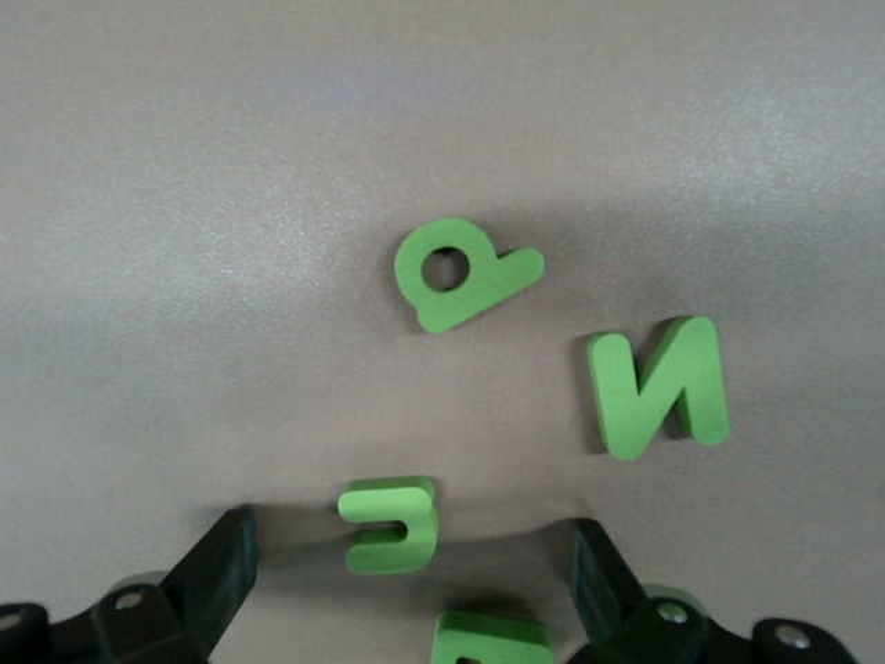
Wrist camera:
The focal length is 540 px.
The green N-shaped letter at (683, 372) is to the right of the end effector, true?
yes

